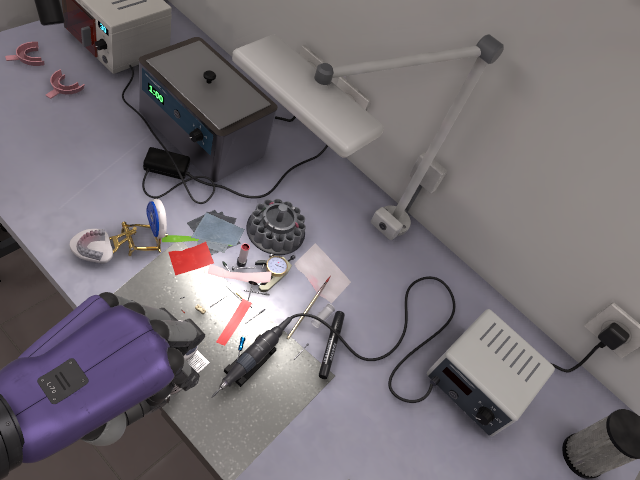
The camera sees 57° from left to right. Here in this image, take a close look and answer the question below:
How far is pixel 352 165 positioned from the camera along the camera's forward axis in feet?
4.251

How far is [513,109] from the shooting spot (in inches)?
38.01

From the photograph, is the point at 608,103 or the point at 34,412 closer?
the point at 34,412

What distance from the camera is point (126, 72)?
1291mm

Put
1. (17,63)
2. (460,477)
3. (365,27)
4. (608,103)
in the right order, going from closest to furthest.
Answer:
(608,103) < (460,477) < (365,27) < (17,63)

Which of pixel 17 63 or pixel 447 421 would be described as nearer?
pixel 447 421

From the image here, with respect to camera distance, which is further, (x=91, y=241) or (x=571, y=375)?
(x=571, y=375)

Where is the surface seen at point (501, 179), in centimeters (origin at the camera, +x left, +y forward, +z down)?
(-32.3, 104.9, -10.8)

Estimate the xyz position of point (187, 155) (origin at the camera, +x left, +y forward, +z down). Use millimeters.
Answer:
(264, 1176, -168)

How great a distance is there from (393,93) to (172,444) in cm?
113.1

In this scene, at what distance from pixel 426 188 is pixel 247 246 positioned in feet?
1.225

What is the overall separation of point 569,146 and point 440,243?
364 mm

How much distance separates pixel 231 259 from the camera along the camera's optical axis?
1079mm

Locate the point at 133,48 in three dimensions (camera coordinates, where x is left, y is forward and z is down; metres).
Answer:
(0.399, 1.260, -0.409)

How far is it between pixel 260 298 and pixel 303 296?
0.079 m

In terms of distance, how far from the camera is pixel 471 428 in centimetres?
100.1

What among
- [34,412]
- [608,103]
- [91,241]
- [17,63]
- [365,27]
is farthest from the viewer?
[17,63]

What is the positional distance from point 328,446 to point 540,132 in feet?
1.983

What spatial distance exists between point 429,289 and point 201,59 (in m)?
0.637

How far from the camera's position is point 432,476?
3.071 ft

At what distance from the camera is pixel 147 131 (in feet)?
3.962

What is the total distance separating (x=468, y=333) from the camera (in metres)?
0.995

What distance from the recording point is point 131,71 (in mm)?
1297
